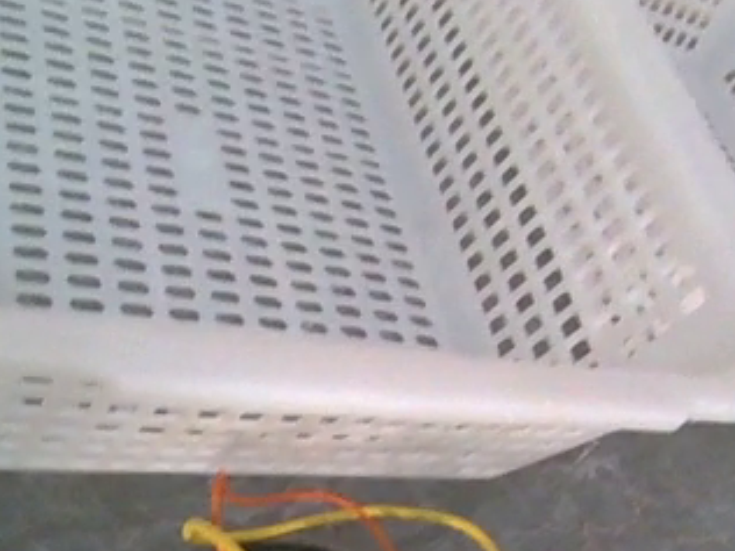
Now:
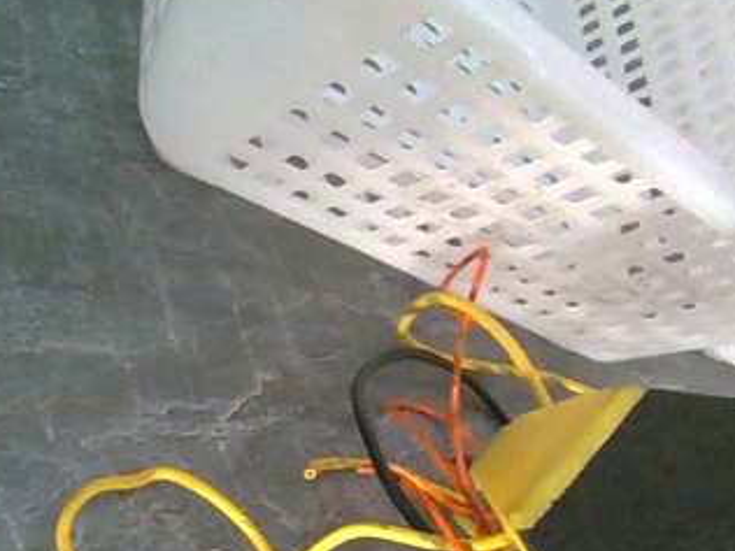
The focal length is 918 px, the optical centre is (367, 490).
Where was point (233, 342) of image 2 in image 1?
out of view
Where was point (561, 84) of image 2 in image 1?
[158, 378]
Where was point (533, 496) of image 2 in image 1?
moved
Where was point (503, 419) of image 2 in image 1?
out of view
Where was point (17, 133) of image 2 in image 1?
out of view
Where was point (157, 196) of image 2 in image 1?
out of view
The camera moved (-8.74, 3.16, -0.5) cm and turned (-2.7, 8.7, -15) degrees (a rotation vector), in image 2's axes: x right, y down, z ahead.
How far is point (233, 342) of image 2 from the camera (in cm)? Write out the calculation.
Same point in image 1: out of view, so can't triangulate
Depth ≈ 23.2 cm
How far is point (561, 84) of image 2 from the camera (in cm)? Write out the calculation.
Same point in image 1: (158, 378)
Lens distortion: small
Corrected for the turn = (158, 378) rotated by (2.7, -8.7, 15) degrees = (49, 256)
Disparity in x = 49 − 561 = -512 px
Pixels from centre = 49 − 367 = -318 px
Depth = (focal length × move right − pixels from centre × move ahead) ÷ disparity = (918 × (-8.74) − (-318) × (-0.5)) ÷ (-512) = (-8023.32 − 159) ÷ (-512) = -8182.32 ÷ (-512) = 16.0 cm
